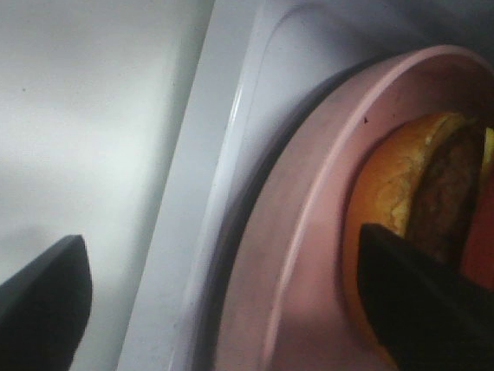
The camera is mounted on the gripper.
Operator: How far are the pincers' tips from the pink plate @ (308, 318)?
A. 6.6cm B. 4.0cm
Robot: A
